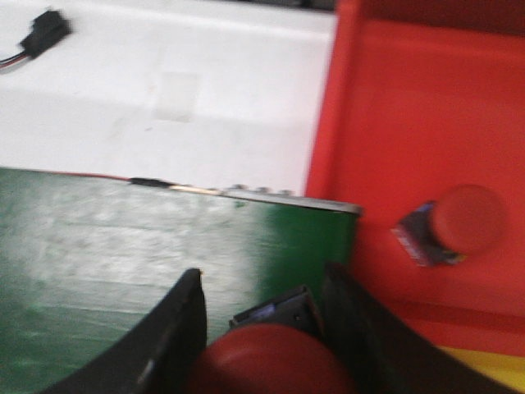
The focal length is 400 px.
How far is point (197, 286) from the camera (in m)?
0.103
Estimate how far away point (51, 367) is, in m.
0.212
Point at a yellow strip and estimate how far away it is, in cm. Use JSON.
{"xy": [483, 361], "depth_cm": 25.3}
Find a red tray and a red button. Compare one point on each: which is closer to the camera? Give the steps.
Red tray: pixel (394, 123), depth ≈ 30.8 cm
Red button: pixel (267, 361), depth ≈ 8.4 cm
Depths: 8.4 < 30.8
Closer: red button
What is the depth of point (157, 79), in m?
0.326
